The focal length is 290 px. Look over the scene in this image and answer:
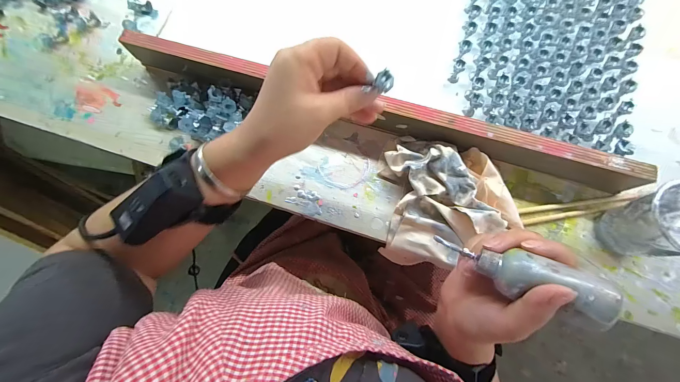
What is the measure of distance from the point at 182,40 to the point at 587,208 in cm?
55.4

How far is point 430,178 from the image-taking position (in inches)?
12.53

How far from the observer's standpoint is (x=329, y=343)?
0.207 metres

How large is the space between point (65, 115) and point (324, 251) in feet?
1.246

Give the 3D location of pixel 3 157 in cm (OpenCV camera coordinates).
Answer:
(-84.7, -8.4, 73.8)

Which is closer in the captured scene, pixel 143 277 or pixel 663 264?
pixel 143 277

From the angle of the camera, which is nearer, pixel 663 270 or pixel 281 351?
pixel 281 351

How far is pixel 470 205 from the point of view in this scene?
12.00 inches

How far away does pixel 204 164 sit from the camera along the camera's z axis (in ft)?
0.791

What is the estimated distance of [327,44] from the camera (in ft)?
0.719

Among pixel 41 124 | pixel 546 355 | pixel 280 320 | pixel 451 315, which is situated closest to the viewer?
pixel 280 320

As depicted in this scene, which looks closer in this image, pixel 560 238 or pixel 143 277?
pixel 143 277

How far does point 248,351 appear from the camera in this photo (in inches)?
7.13

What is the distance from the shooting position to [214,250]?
0.955m

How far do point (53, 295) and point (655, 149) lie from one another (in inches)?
24.35

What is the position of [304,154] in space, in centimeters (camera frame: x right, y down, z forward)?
(-4.2, -4.4, 35.0)

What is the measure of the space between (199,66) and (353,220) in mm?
256

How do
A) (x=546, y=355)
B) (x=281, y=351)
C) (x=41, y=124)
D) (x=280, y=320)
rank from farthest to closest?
(x=546, y=355)
(x=41, y=124)
(x=280, y=320)
(x=281, y=351)

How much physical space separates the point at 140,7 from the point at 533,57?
1.698ft

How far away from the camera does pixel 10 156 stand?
76.2 cm

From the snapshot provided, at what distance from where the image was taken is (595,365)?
1.008 meters

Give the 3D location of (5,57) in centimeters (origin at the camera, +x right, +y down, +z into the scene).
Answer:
(-44.4, -17.7, 38.9)

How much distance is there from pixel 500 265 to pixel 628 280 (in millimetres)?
212
